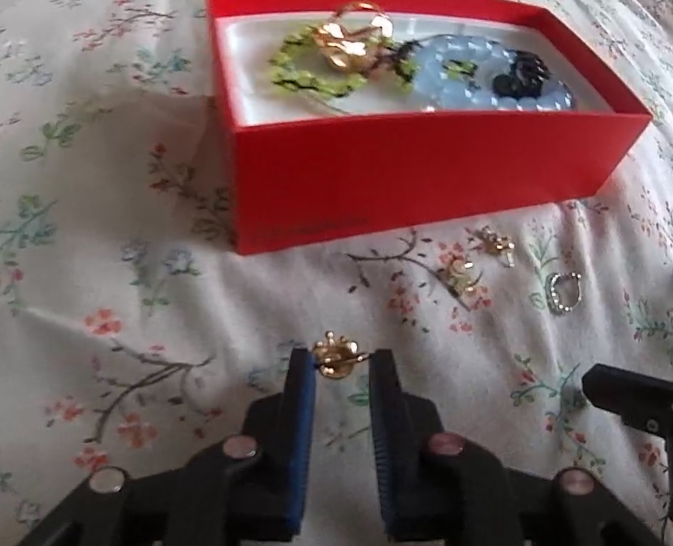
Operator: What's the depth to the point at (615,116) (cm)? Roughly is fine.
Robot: about 14 centimeters
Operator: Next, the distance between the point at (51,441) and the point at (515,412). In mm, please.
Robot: about 151 millimeters
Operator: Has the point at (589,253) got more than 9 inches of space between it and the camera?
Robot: no
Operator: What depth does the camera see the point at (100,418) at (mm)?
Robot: about 112 millimeters
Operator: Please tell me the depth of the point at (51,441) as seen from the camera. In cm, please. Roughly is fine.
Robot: about 11 centimeters
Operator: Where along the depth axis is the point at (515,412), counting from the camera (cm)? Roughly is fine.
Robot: about 13 centimeters
